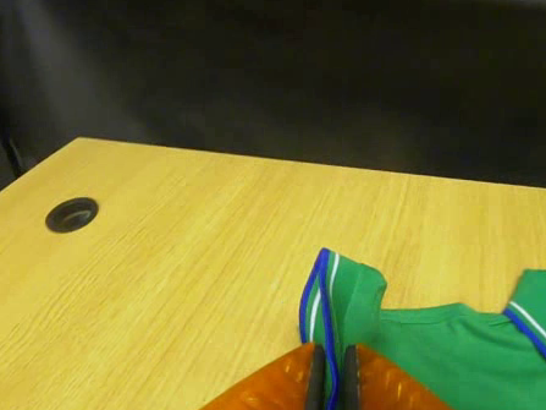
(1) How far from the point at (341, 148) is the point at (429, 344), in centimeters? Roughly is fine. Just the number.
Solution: 23
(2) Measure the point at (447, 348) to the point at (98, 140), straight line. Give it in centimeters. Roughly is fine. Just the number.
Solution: 50
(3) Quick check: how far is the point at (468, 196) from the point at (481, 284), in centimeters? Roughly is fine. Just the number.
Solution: 11
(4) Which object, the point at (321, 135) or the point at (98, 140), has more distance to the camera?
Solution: point at (98, 140)
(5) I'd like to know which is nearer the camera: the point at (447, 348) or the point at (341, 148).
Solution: point at (447, 348)
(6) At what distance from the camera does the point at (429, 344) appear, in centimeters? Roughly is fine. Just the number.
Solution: 20
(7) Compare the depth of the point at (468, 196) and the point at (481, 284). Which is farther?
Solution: point at (468, 196)
